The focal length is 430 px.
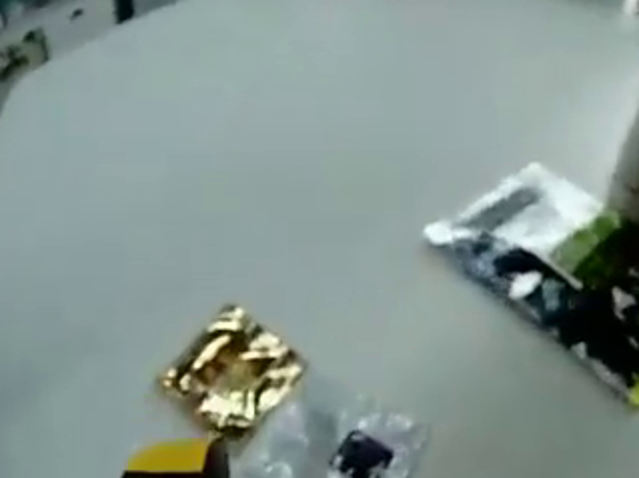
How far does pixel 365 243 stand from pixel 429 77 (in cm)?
24.4

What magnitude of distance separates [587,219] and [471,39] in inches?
14.11

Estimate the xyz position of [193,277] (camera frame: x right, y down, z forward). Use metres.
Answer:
(-0.080, 0.022, 0.257)

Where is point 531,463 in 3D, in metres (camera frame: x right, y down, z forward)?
(0.086, 0.099, 0.149)

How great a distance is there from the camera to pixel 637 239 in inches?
8.62

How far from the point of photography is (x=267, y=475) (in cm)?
16.9

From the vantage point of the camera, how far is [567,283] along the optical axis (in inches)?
8.20

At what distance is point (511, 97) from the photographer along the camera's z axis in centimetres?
36.8

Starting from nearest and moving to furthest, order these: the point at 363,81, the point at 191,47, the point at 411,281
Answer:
the point at 411,281 → the point at 363,81 → the point at 191,47

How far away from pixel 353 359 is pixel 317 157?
0.173m

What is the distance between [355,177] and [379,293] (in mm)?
104

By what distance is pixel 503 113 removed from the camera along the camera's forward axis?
0.347 m

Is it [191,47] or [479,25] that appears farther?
[191,47]

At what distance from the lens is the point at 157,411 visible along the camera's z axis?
0.198 meters

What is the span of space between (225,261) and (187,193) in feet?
0.285

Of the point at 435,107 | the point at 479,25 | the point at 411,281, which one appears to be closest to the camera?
the point at 411,281

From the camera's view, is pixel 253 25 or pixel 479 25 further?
pixel 253 25

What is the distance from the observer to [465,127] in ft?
1.097

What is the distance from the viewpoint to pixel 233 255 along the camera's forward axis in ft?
0.870

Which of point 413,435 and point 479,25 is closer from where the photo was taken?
point 413,435

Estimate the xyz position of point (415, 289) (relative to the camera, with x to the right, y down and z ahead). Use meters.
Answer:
(0.052, 0.027, 0.226)

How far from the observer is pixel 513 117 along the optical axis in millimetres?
340

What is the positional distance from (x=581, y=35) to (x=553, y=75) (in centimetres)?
22.4
